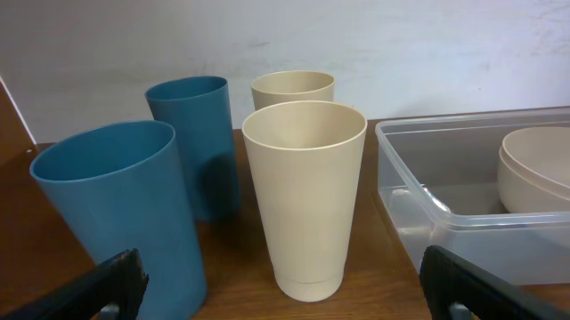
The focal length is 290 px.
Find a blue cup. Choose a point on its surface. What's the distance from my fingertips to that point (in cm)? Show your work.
Where the fingertips would meet: pixel (283, 262), depth: about 9.5 cm
Blue cup: pixel (189, 101), depth: about 28.2 cm
Forward = object depth - fingertip depth = 28.2 - 9.5 = 18.7 cm
Right of the fingertips: about -9.4 cm
Down from the fingertips: about -9.1 cm
Distance = sqrt(forward^2 + right^2 + down^2) = sqrt(18.7^2 + (-9.4)^2 + (-9.1)^2) = 22.8 cm
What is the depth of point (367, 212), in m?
0.37
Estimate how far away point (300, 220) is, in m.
0.21
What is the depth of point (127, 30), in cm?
52.8
